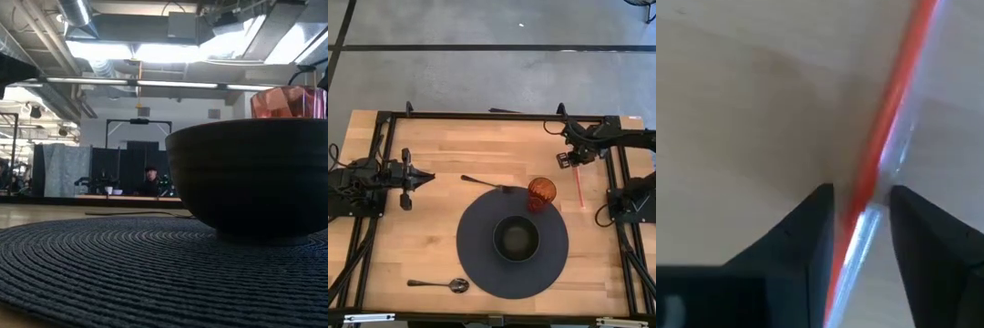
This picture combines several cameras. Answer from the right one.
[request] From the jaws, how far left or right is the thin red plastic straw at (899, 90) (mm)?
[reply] Just about 11 mm to the right.
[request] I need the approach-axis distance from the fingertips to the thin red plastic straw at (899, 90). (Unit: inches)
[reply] About 0.3 in, forward only.
